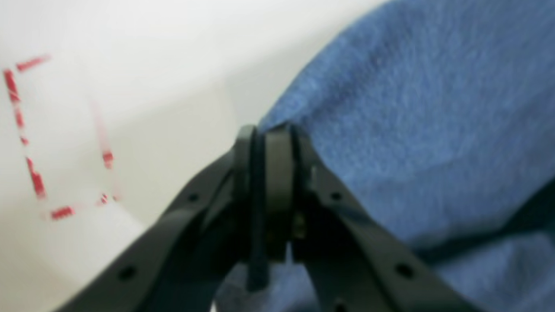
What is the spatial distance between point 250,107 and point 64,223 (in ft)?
0.691

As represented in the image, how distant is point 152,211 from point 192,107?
0.098 m

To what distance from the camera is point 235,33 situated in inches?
10.78

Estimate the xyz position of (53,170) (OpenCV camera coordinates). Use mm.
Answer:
(-218, 14, 305)

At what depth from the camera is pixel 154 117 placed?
28.6 centimetres

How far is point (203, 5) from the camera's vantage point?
11.11 inches

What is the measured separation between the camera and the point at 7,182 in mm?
315

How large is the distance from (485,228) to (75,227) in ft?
1.104

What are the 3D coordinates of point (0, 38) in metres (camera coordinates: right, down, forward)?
(-0.292, -0.124, 0.331)

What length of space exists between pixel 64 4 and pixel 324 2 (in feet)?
0.843

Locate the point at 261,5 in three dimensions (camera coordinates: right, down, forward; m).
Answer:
(-0.013, -0.124, 0.270)

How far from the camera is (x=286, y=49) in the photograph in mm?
263

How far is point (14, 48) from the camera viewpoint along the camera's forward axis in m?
0.326

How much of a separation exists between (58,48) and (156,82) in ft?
0.386

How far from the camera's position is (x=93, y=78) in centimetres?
30.3

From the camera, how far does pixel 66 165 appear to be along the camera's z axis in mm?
303

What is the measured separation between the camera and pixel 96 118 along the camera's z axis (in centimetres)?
29.9

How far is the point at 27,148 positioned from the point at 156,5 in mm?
191
